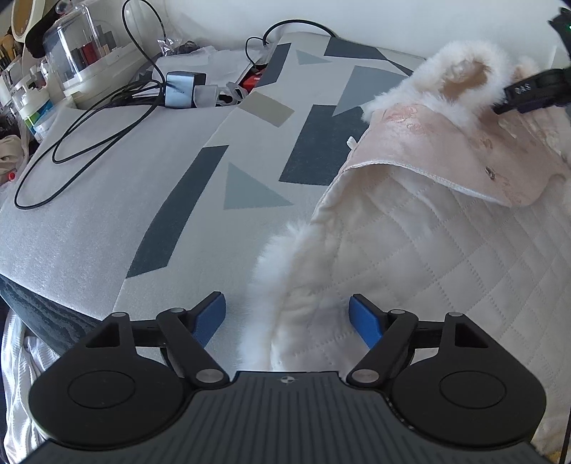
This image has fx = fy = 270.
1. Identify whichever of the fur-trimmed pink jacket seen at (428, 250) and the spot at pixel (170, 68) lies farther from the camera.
the spot at pixel (170, 68)
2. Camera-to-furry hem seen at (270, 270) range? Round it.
17 centimeters
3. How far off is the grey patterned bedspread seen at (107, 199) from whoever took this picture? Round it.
21 centimeters
